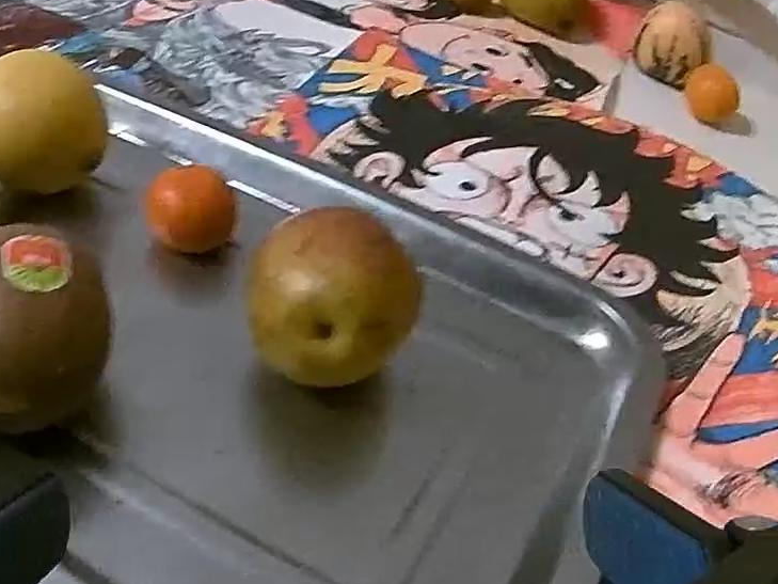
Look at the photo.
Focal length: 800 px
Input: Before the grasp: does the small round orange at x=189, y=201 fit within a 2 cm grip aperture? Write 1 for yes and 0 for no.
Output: 0
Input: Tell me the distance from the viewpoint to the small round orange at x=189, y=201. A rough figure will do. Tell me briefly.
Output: Estimated at 28 cm.
